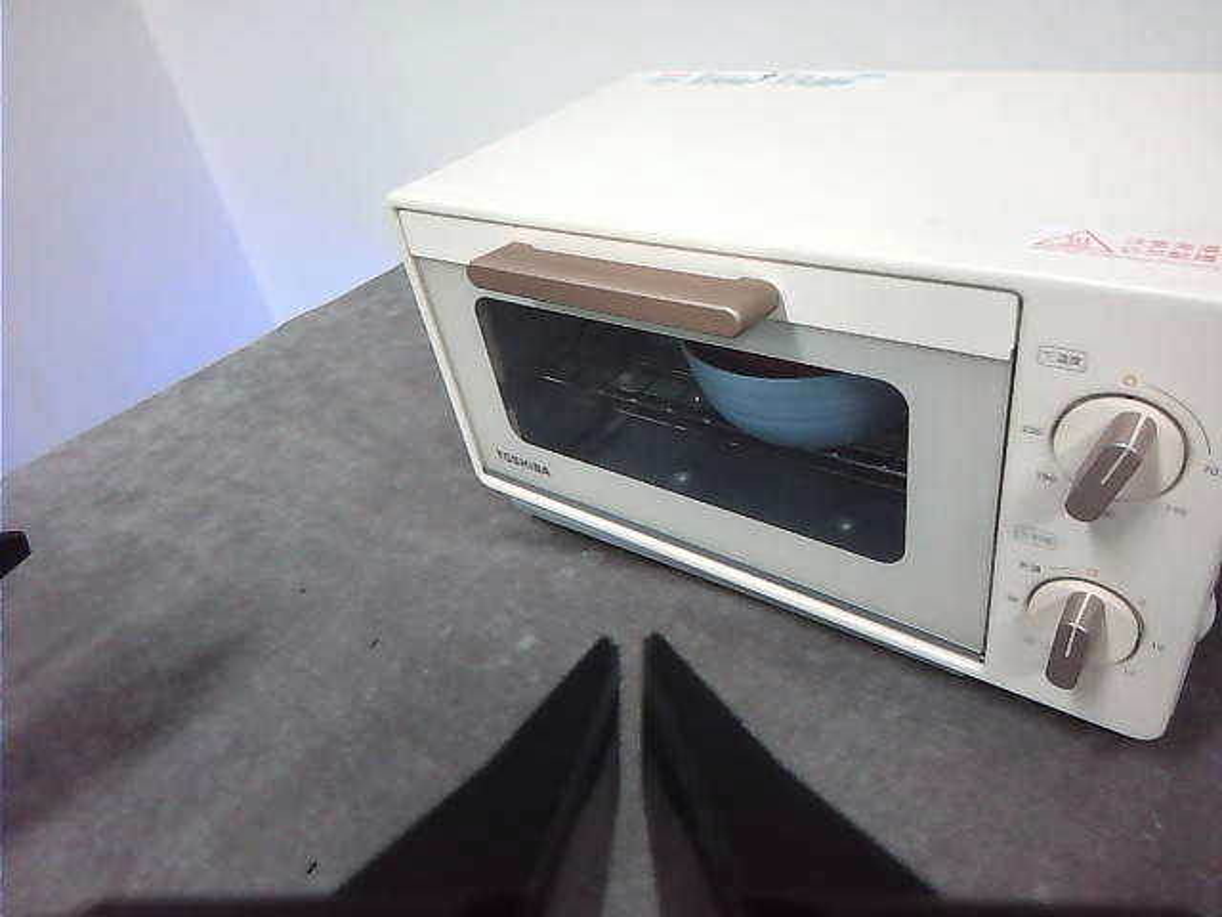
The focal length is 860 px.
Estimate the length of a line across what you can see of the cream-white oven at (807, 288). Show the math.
True size ≈ 27.7 cm
Edge pixels: (804, 614), (809, 74)
Size in the image = sqrt((809 - 804)^2 + (614 - 74)^2) = 540 px
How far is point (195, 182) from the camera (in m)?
0.924
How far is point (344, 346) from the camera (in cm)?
77.4
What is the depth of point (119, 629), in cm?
50.5
